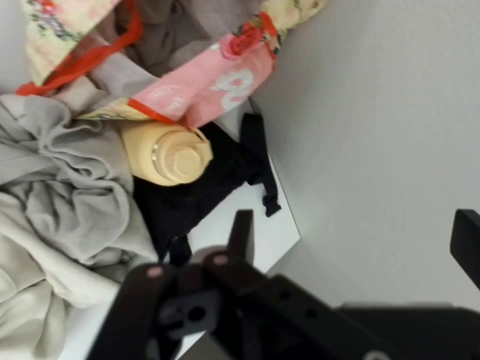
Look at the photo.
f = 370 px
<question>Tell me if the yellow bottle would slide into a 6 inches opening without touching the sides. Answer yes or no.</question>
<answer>Yes.</answer>
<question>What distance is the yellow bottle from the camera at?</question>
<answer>It's 18.4 inches away.</answer>
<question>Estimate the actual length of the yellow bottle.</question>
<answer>Best guess, 4.8 inches.</answer>
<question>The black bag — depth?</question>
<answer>It's about 25.4 inches away.</answer>
